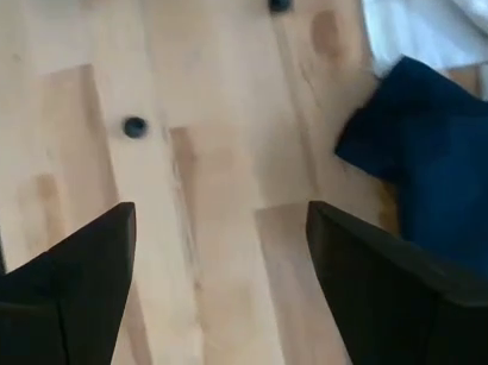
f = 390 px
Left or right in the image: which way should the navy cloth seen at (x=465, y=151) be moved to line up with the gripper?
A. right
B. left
B
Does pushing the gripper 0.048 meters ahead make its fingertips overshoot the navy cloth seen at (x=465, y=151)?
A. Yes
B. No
B
